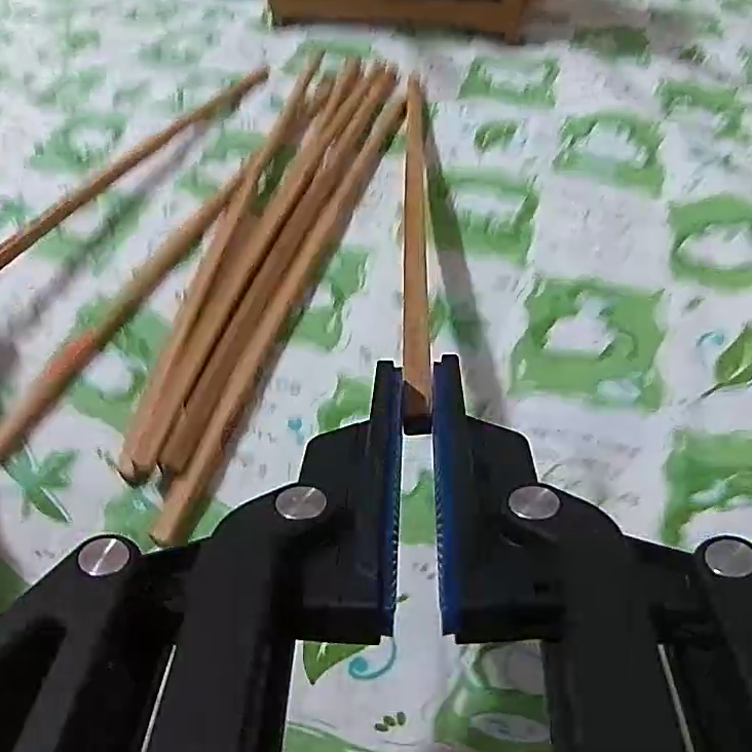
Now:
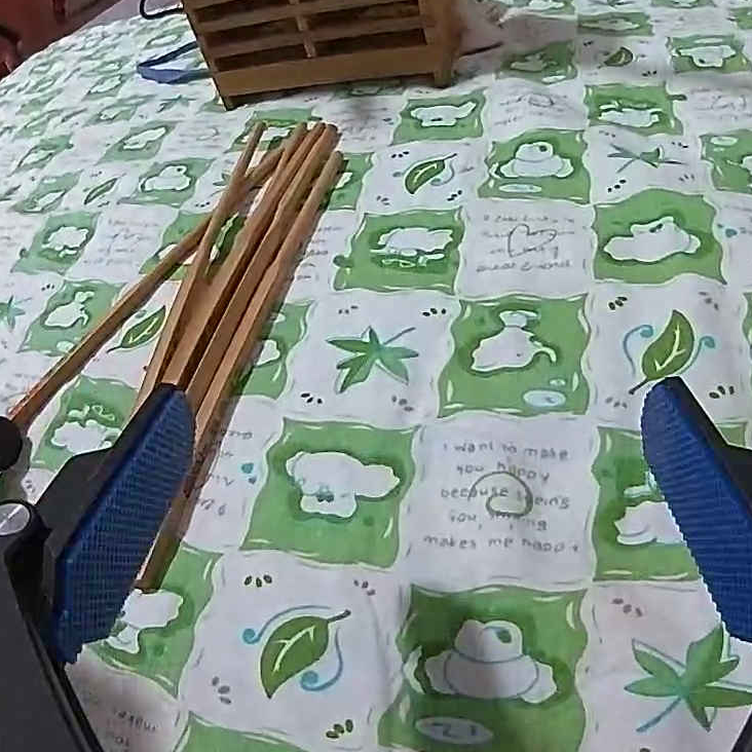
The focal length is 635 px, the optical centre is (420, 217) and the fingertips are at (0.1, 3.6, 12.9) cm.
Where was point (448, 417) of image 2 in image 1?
[520, 396]
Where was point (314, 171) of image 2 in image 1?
[375, 111]
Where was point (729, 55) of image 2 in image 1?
out of view
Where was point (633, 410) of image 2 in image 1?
[704, 415]
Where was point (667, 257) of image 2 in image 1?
[740, 266]
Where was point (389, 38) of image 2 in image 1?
out of view
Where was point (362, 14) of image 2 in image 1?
out of view
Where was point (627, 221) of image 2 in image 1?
[702, 222]
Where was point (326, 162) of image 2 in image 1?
[386, 104]
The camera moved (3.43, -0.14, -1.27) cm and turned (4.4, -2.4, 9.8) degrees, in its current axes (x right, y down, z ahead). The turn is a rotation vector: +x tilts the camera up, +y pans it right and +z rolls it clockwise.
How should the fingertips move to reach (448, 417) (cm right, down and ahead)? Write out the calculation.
Match in image 1: (520, 396)
Lens distortion: small
Without the rotation = (520, 396) rotated by (-4.4, 2.4, -9.8) degrees = (584, 429)
Parallax in x = 584 - 448 = 136 px
Pixels from centre = 584 - 420 = 164 px
Depth = (focal length · move right - pixels from centre · move ahead) / parallax = (635 · 3.43 - 164 · (-1.27)) / 136 = (2178.05 - (-208.28)) / 136 = 2386.33 / 136 = 17.5 cm
Right of the camera ≈ 0.8 cm
Down from the camera ≈ 5.8 cm
Offset = (right, down, depth) - fingertips = (0.8, 5.8, 17.5) - (0.1, 3.6, 12.9) = (0.7, 2.2, 4.6) cm
Would the fingertips close on that exact spot? no
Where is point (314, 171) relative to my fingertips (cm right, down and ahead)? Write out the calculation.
Match in image 1: (375, 111)
Lens distortion: small
Without the rotation = (375, 111) rotated by (-4.4, 2.4, -9.8) degrees = (389, 167)
Parallax in x = 389 - 314 = 75 px
Pixels from centre = 389 - 420 = -31 px
Depth = (focal length · move right - pixels from centre · move ahead) / parallax = (635 · 3.43 - (-31) · (-1.27)) / 75 = (2178.05 - 39.37) / 75 = 2138.68 / 75 = 28.5 cm
Right of the camera = (x - centre x) · depth / focal length = (314 - 420) · 28.5 / 635 = -4.8 cm
Down from the camera = (y - centre y) · depth / focal length = (171 - 217) · 28.5 / 635 = -2.1 cm
Offset = (right, down, depth) - fingertips = (-4.8, -2.1, 28.5) - (0.1, 3.6, 12.9) = (-4.9, -5.7, 15.6) cm
Would the fingertips close on that exact spot? no
